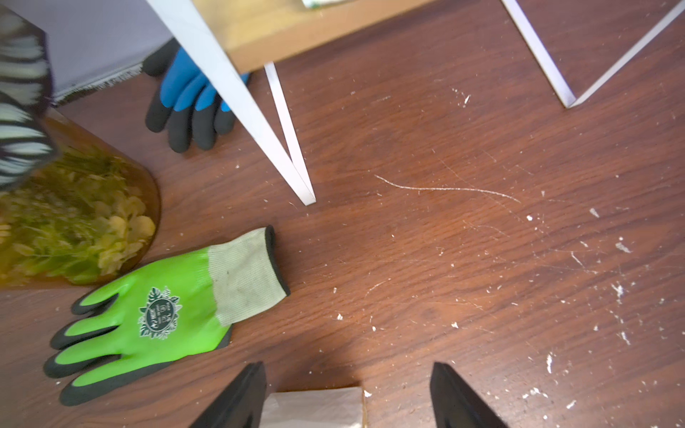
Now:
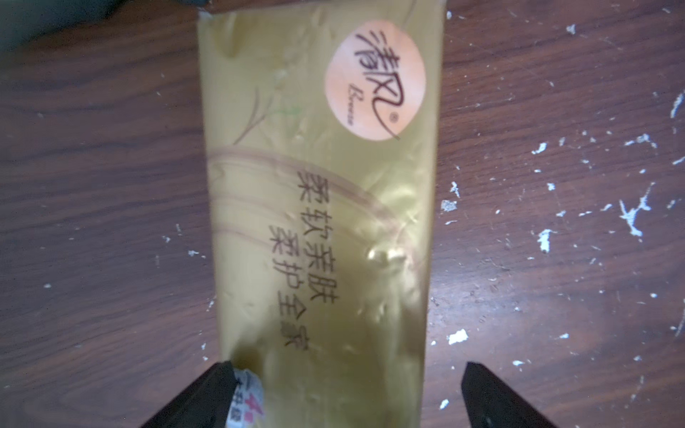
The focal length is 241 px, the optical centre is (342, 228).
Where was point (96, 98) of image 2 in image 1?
[157, 411]
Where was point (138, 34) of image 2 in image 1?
[186, 366]
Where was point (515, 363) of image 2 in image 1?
out of view
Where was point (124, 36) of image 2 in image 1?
[178, 368]
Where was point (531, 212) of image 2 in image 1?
out of view
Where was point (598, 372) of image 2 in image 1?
out of view
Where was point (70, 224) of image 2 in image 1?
out of view
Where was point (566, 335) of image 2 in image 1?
out of view
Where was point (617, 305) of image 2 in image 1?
out of view
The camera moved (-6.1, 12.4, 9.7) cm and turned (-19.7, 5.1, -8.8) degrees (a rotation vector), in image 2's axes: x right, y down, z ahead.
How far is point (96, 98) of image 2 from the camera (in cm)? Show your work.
Same point in image 1: (157, 411)
Lens distortion: small, but non-square pixels can throw off triangulation
Depth ≈ 14.7 cm
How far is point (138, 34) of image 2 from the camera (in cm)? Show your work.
Same point in image 1: (186, 366)
Lens distortion: small, but non-square pixels can throw off triangulation
Depth ≈ 14.3 cm
